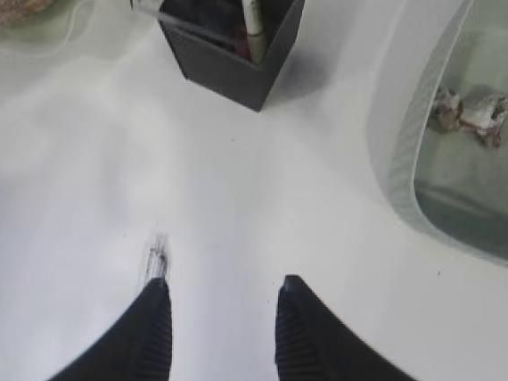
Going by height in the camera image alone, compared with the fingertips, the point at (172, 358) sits lower.
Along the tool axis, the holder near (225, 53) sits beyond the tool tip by 0.176 meters.
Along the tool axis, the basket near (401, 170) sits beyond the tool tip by 0.162 meters.
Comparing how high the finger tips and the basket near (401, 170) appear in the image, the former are lower.
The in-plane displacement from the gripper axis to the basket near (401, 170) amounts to 0.120 meters right and 0.029 meters down.
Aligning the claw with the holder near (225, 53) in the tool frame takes 0.007 meters right and 0.043 meters up.
